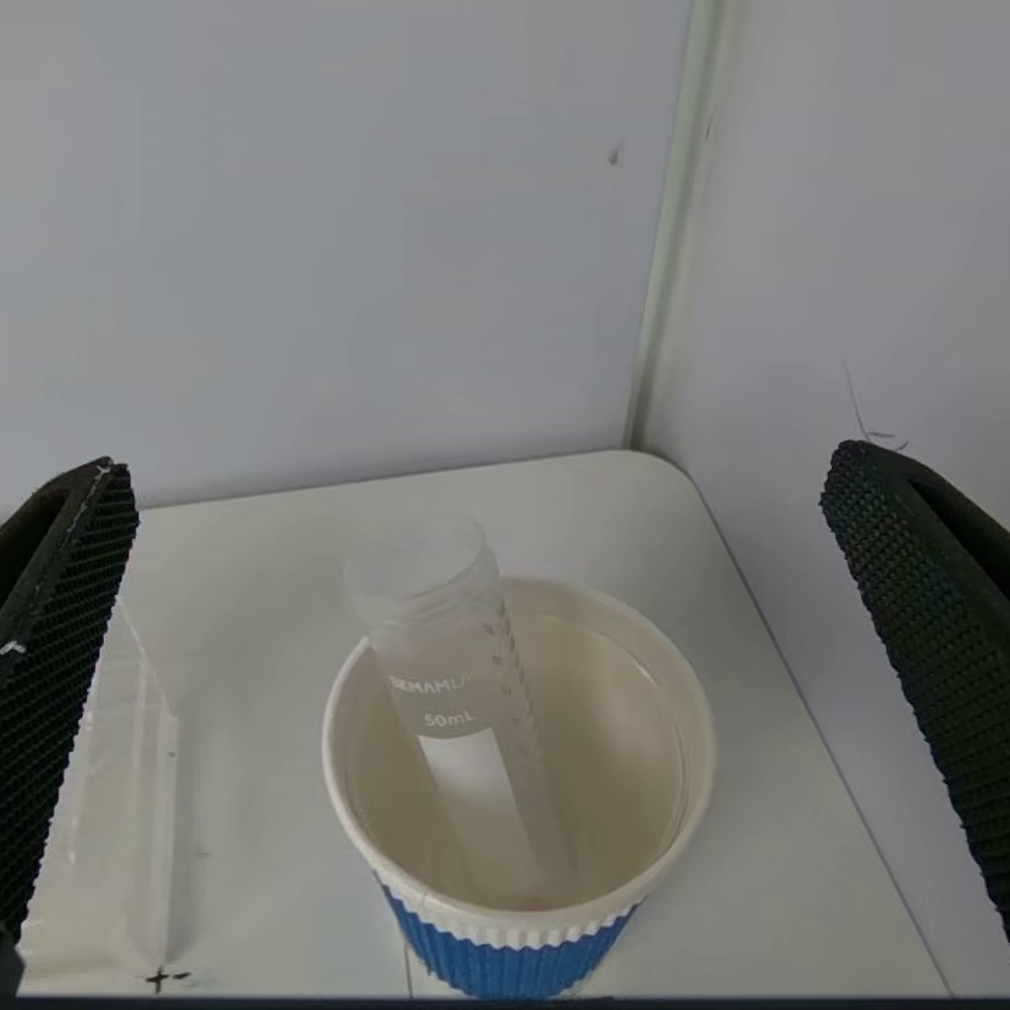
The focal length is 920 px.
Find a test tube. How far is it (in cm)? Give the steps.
Position in the image: (449, 710)
Endpoints: (416, 741), (528, 696)
Size in pixels = √((528 - 416)² + (741 - 696)²) = 121 px
Physical size ≈ 2.6 cm
Distance from the camera = focal length · physical size / size in pixels = 920 · 2.6 / 121 = 19.8 cm
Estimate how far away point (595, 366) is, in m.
0.351
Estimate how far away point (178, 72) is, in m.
0.251
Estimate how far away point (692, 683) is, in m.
0.187
